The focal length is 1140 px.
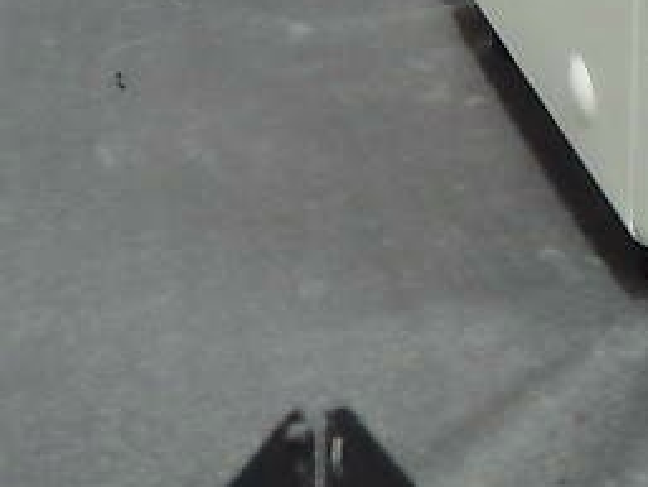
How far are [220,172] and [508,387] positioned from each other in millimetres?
143

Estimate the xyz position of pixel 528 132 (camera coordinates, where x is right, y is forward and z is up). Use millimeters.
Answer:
(70, 391, 38)

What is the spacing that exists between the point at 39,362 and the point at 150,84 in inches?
6.38

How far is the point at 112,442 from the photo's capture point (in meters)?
0.296

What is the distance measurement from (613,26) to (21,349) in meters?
0.185

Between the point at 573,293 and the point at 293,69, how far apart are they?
174 millimetres

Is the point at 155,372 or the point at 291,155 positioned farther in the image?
the point at 291,155

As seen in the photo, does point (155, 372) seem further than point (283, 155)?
No

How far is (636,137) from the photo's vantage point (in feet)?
0.892

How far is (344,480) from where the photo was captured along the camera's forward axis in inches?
4.43

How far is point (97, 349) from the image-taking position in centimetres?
32.6

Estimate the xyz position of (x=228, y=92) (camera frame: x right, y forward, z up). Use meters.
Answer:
(-0.037, 0.441, 0.059)

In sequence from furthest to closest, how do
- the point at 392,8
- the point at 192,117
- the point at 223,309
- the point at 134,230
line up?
the point at 392,8 > the point at 192,117 > the point at 134,230 > the point at 223,309

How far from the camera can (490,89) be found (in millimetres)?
418

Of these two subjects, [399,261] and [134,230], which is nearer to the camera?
[399,261]

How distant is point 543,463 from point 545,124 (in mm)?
154

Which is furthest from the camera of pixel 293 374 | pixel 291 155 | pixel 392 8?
pixel 392 8

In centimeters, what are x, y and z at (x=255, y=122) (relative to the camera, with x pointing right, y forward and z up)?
(-2.5, 42.0, 4.5)

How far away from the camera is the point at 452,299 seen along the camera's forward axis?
0.326m

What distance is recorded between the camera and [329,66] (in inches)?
17.65

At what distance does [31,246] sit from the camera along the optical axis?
372mm

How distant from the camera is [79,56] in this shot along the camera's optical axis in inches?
18.95

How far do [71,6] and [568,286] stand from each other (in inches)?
11.82
